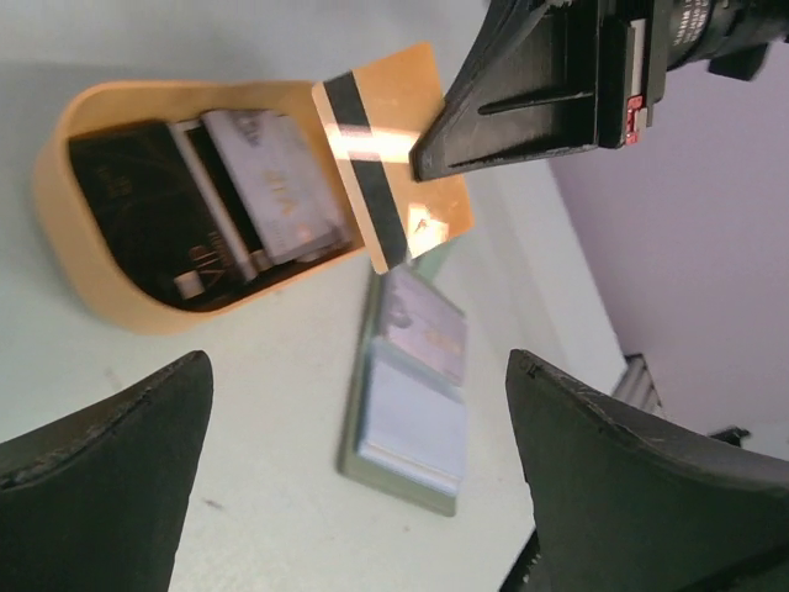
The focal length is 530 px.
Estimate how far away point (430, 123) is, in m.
0.227
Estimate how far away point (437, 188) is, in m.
0.238
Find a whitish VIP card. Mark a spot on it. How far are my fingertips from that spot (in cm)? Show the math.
Where the fingertips would meet: at (358, 361), depth ~ 14.9 cm
Whitish VIP card: at (297, 233), depth ~ 29.1 cm
Ahead = object depth - fingertip depth = 29.1 - 14.9 = 14.2 cm
Right of the fingertips ~ -3.5 cm
Down from the fingertips ~ -5.3 cm
Total distance = sqrt(ahead**2 + right**2 + down**2) = sqrt(14.2**2 + (-3.5)**2 + (-5.3)**2) = 15.6 cm
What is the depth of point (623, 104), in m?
0.217
